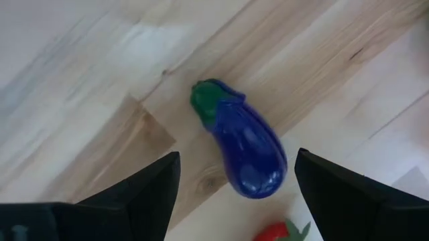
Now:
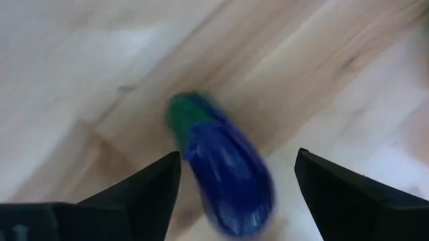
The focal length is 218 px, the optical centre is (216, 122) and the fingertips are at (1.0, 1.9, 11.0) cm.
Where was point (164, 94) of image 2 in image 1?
[197, 78]
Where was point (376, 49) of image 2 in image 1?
[381, 43]
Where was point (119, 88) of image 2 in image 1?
[163, 72]
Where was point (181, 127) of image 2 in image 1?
[204, 108]
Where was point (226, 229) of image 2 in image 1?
[245, 194]
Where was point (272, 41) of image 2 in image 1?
[287, 36]
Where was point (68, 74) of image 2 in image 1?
[123, 60]
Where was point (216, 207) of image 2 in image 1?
[238, 174]
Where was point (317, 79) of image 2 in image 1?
[326, 69]
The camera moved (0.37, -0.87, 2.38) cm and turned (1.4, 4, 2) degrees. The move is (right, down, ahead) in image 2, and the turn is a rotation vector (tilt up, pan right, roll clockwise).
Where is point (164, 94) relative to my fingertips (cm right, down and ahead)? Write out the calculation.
Same point in image 1: (197, 78)
Lens distortion: small
With the camera's turn undone = (197, 78) rotated by (-1.4, -4, -2) degrees = (180, 84)
Parallax in x = 180 - 164 = 16 px
Pixels from centre = 180 - 216 = -36 px
Depth = (focal length × move right - pixels from centre × move ahead) / parallax = (218 × 0.37 - (-36) × 2.38) / 16 = (80.66 - (-85.68)) / 16 = 166.34 / 16 = 10.4 cm
Right of the camera = (x - centre x) × depth / focal length = (164 - 216) × 10.4 / 218 = -2.5 cm
Down from the camera = (y - centre y) × depth / focal length = (94 - 122) × 10.4 / 218 = -1.3 cm
From the fingertips = (right, down, depth) - fingertips = (-2.5, -1.3, 10.4) - (1.0, 1.9, 11.0) = (-3.5, -3.2, -0.6) cm
If I closed now, would that point be between the fingertips? no
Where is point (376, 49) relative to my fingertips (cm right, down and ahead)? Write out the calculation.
Same point in image 1: (381, 43)
Lens distortion: small
With the camera's turn undone = (381, 43) rotated by (-1.4, -4, -2) degrees = (354, 47)
Parallax in x = 354 - 376 = -22 px
Pixels from centre = 354 - 216 = 138 px
Depth = (focal length × move right - pixels from centre × move ahead) / parallax = (218 × 0.37 - 138 × 2.38) / (-22) = (80.66 - 328.44) / (-22) = -247.78 / (-22) = 11.3 cm
Right of the camera ≈ 8.4 cm
Down from the camera ≈ -3.9 cm
From the fingertips = (right, down, depth) - fingertips = (8.4, -3.9, 11.3) - (1.0, 1.9, 11.0) = (7.4, -5.8, 0.3) cm
If I closed now, would that point be between the fingertips? no
